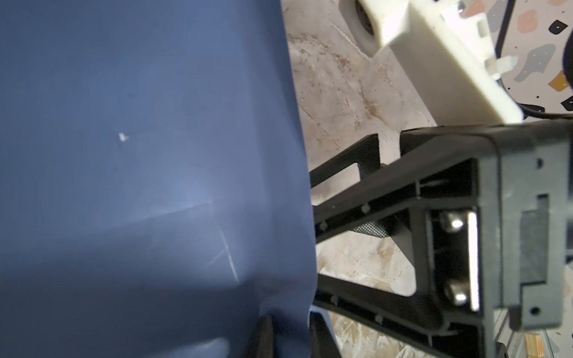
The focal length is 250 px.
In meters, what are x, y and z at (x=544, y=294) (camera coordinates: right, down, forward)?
(0.080, 0.034, 0.077)

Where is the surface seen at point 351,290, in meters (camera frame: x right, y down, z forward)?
(0.023, 0.037, 0.088)

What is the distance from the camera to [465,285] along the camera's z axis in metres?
0.073

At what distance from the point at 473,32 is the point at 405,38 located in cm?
2.8

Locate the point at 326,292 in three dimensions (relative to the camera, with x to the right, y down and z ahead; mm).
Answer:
(15, 39, 91)

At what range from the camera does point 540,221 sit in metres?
0.075

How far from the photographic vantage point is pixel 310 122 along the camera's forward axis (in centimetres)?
23.4

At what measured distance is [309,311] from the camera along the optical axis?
0.272ft

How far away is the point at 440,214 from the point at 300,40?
221 mm

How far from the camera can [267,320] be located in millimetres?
87

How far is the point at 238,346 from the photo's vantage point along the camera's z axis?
111 mm

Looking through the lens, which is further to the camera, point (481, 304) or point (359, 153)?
point (359, 153)

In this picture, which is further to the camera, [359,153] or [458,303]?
[359,153]

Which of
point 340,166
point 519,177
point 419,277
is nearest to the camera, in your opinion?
point 519,177

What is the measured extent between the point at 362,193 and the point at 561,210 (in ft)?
0.189

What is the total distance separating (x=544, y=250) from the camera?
7.5 centimetres

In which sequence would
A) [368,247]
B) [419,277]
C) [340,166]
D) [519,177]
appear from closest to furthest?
[519,177]
[419,277]
[340,166]
[368,247]

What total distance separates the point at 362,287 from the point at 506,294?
0.133 feet

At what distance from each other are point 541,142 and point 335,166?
3.36 inches

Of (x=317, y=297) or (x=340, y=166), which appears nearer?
(x=317, y=297)

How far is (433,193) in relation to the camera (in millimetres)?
72

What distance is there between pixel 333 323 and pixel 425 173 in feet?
0.570

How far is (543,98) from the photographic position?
42.9 centimetres
